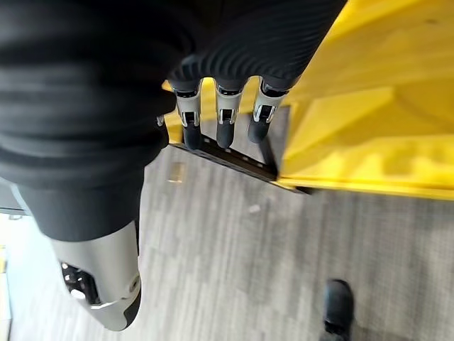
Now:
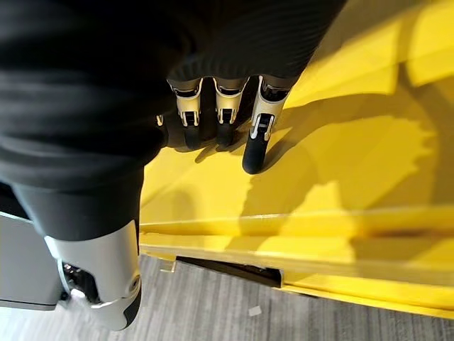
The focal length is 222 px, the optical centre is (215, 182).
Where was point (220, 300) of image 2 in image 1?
[224, 201]
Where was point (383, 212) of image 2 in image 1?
moved
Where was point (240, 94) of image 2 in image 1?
on the gripper
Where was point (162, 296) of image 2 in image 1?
[173, 202]
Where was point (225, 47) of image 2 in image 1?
on the gripper
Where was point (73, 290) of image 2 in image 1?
on the gripper
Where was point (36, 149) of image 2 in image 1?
on the gripper
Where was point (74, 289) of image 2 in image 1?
on the gripper
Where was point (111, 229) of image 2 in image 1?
on the gripper
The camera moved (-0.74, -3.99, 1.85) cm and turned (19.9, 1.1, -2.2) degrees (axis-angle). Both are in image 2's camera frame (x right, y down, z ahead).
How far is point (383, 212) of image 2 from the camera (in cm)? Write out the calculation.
In image 1: it moved, so can't triangulate
Depth by eye ≈ 8.5 cm
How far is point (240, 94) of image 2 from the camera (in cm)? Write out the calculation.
In image 1: it moves with the camera, so can't triangulate
Depth by eye ≈ 13.3 cm
